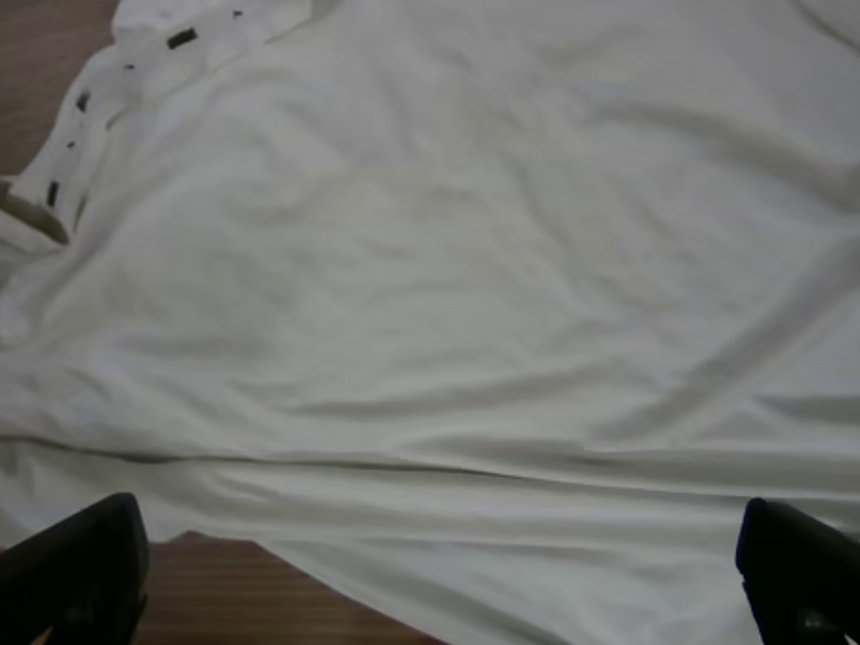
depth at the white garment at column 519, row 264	291 millimeters
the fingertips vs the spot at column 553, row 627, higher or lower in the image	higher
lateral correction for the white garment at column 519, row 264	right
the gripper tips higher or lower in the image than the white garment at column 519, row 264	lower
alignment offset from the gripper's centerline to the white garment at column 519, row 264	29 millimeters to the right and 34 millimeters down
